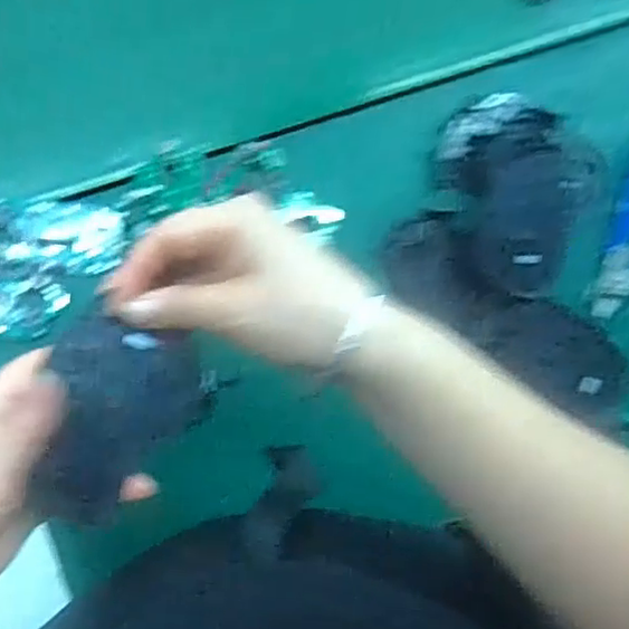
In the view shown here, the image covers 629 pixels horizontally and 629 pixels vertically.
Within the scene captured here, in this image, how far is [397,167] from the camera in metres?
0.554

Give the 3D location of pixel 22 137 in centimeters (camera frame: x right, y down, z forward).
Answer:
(-20.5, -12.1, 50.4)

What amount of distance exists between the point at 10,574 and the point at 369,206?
39.3cm

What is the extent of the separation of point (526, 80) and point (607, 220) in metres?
0.110

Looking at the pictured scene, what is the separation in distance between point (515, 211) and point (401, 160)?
84mm

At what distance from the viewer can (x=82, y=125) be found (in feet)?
1.667

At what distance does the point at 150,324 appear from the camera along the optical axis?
33.9 cm

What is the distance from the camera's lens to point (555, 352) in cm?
55.8

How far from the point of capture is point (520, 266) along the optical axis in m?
0.559

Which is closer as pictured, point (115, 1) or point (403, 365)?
point (403, 365)

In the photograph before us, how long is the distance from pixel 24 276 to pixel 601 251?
404mm

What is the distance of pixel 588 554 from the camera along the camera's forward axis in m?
0.323

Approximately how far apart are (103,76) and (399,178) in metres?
0.214

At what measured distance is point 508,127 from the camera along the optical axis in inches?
22.18

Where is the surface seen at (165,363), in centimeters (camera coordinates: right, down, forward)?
(-10.4, 3.5, 49.2)

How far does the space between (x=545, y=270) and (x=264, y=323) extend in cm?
29.8

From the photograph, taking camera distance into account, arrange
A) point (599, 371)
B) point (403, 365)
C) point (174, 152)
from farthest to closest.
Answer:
1. point (599, 371)
2. point (174, 152)
3. point (403, 365)

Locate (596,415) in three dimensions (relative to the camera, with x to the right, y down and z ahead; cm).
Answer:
(18.7, 7.8, 56.1)

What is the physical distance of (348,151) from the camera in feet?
1.807

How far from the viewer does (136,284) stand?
0.340 meters

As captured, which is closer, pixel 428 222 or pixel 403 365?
pixel 403 365

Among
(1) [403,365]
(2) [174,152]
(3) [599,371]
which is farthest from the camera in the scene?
(3) [599,371]

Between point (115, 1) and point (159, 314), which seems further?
point (115, 1)
